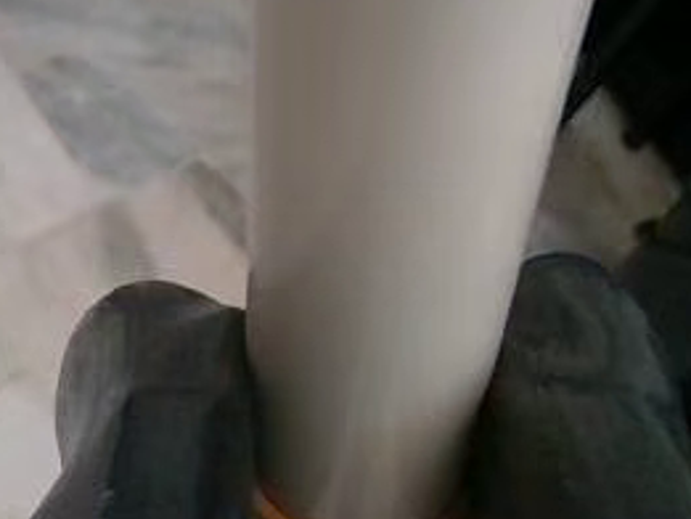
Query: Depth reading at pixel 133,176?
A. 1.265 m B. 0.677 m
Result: A.
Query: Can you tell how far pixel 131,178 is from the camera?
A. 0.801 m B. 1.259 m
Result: B.
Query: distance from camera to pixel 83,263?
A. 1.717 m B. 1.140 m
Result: B.
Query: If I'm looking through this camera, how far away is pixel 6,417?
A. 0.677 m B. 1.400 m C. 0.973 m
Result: C.
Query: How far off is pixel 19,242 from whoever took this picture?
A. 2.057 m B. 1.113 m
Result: B.
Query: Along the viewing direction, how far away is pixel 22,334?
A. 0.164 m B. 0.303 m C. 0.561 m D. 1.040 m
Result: D.
